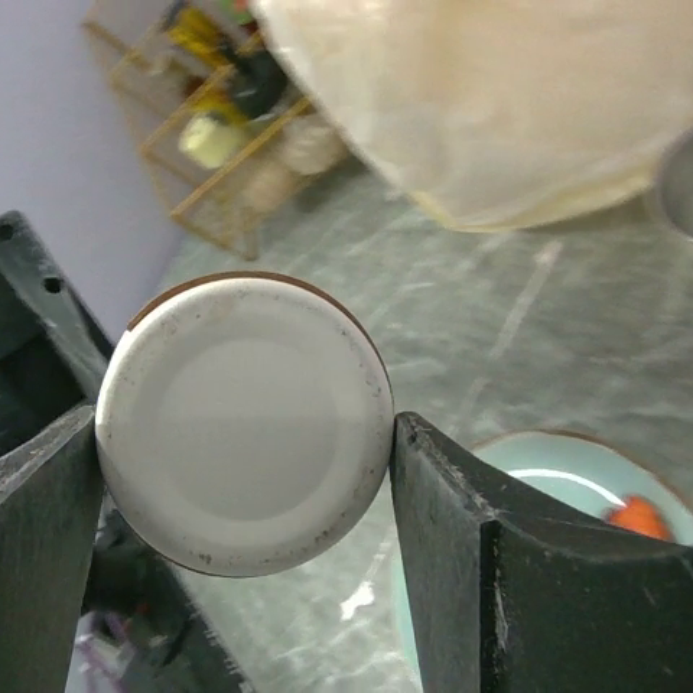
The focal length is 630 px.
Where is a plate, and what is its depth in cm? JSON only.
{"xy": [246, 396], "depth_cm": 13.0}
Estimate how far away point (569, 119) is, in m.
0.34
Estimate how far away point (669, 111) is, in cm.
32.4
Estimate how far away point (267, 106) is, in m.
0.55
